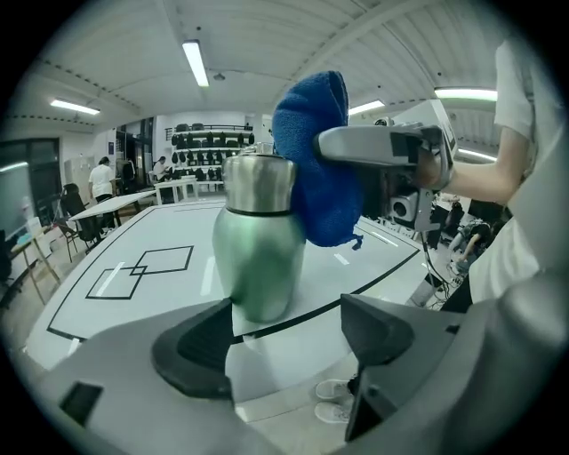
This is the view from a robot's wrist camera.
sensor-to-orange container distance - not in frame
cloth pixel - [316, 161]
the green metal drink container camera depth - 3.4 inches
